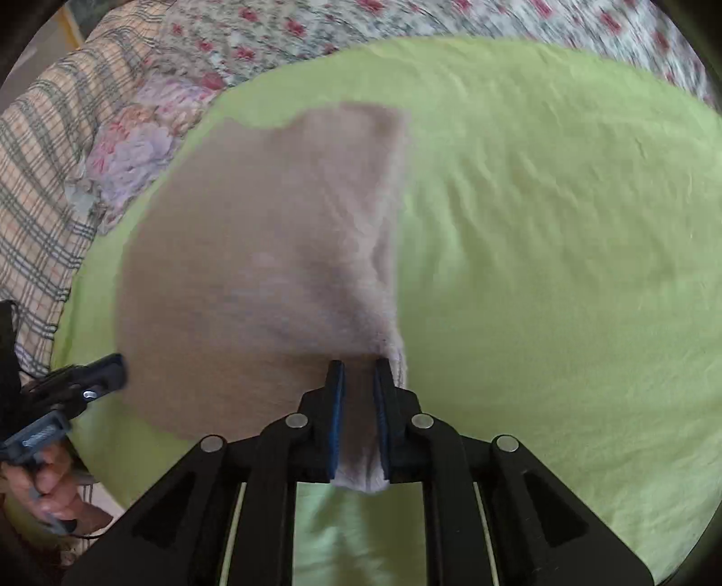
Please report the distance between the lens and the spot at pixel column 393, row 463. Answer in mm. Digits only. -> 67
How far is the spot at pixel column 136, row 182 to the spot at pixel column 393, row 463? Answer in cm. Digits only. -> 56.3
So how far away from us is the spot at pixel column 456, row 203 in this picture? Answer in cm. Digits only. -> 19.0
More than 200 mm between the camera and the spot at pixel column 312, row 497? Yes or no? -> No
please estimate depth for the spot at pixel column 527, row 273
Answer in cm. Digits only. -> 14.3
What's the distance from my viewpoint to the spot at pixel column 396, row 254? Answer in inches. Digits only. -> 6.7
